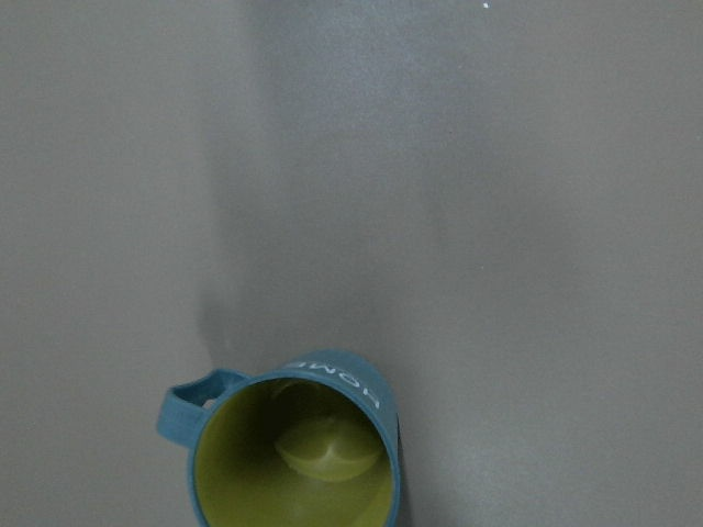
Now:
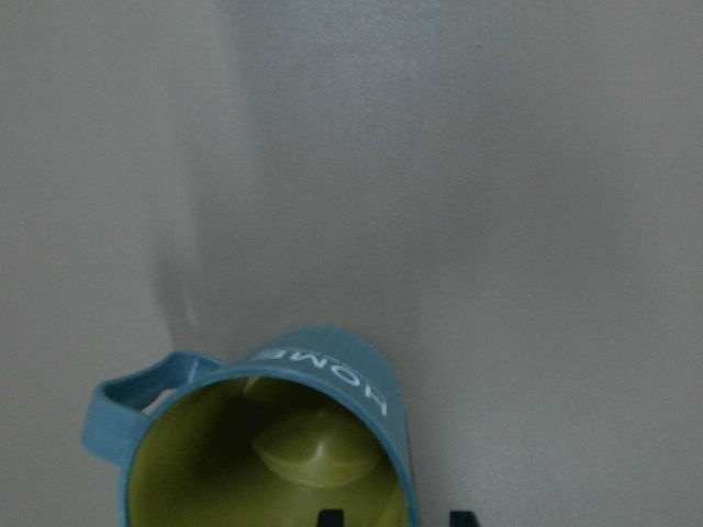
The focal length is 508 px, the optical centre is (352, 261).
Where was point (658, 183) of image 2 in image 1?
[591, 236]
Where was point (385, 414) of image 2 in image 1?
[378, 408]
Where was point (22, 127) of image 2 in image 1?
[98, 195]
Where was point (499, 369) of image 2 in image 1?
[472, 382]
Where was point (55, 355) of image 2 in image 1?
[117, 374]
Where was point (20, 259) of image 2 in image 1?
[92, 297]
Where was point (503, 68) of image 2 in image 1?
[469, 149]
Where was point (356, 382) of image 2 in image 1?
[357, 385]
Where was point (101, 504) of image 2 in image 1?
[150, 498]
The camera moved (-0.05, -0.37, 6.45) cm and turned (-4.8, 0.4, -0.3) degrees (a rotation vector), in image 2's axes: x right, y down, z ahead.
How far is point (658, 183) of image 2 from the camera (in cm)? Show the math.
In image 1: (591, 236)
Lens distortion: small
Without the rotation = (591, 236) rotated by (4.8, -0.4, 0.3) degrees = (589, 194)
Parallax in x = 589 − 658 = -69 px
Pixels from centre = 589 − 352 = 237 px
Depth = (focal length × move right − pixels from centre × move ahead) ÷ parallax = (508 × (-0.05) − 237 × 6.45) ÷ (-69) = (-25.4 − 1528.65) ÷ (-69) = -1554.05 ÷ (-69) = 22.5 cm
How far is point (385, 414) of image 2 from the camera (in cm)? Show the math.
In image 1: (378, 408)
Lens distortion: small
Without the rotation = (378, 408) rotated by (4.8, -0.4, 0.3) degrees = (373, 363)
Parallax in y = 363 − 414 = -51 px
Pixels from centre = 363 − 261 = 102 px
Depth = (focal length × move down − pixels from centre × move ahead) ÷ parallax = (508 × (-0.37) − 102 × 6.45) ÷ (-51) = (-187.96 − 657.9) ÷ (-51) = -845.86 ÷ (-51) = 16.6 cm
